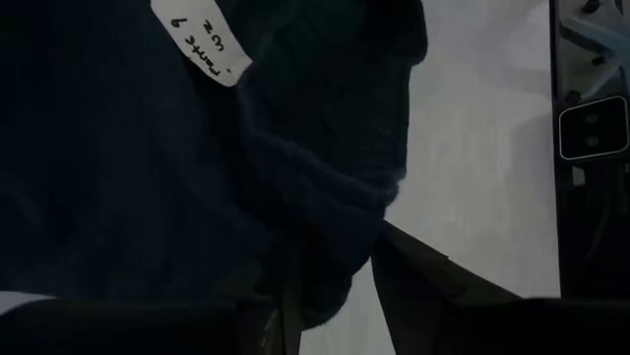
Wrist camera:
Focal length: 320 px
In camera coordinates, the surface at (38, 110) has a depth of 5.9 inches.
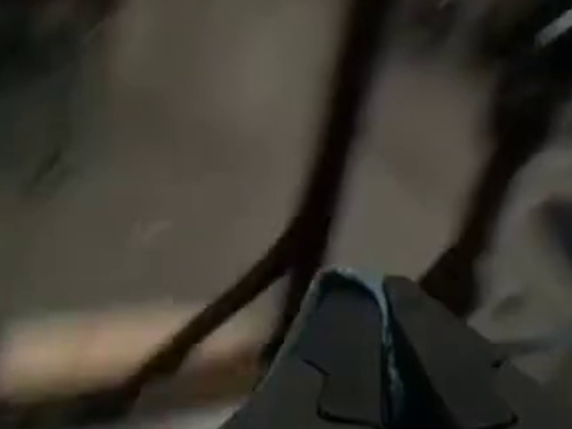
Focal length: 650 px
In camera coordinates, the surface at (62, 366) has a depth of 33.9 inches.
